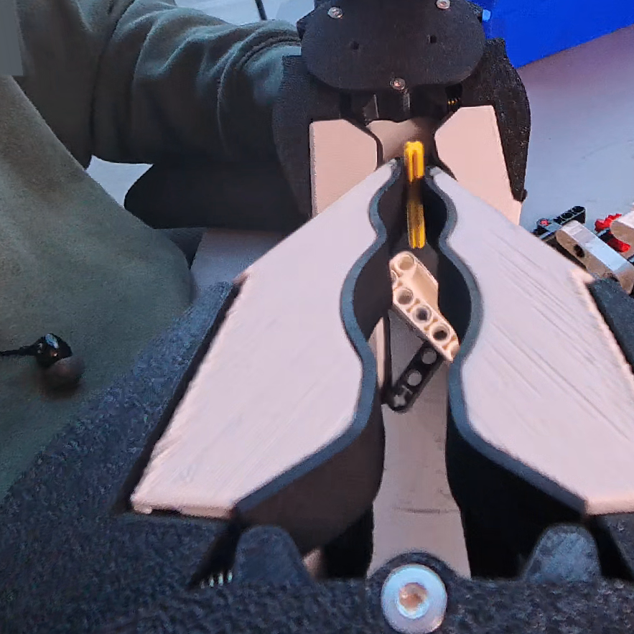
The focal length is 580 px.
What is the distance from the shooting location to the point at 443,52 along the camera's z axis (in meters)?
0.207

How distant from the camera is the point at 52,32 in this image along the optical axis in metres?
0.355

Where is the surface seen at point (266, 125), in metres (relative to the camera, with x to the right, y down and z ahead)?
(-0.027, -0.120, 0.349)

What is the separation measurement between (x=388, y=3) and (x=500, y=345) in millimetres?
190

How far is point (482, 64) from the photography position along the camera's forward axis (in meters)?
0.208

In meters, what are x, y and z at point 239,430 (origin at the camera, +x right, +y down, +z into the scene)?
(-0.008, 0.013, 0.077)

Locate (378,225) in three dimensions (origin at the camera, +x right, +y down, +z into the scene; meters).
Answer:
(0.013, -0.019, 0.110)

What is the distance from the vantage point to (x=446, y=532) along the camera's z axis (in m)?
0.206

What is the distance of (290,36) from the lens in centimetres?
33.9

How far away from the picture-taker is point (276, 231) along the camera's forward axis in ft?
1.180

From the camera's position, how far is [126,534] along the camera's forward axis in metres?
0.069

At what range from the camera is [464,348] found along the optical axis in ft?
0.277

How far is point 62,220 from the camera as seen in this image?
30.8 centimetres
